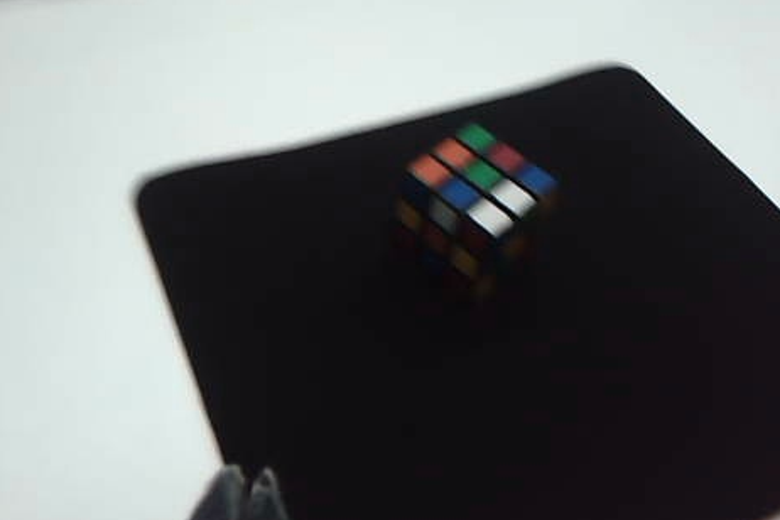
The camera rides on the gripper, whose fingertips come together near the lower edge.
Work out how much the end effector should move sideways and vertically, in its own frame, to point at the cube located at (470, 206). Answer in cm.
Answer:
7.9 cm right, 10.6 cm down
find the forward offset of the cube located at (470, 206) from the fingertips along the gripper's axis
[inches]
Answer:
10.2 in
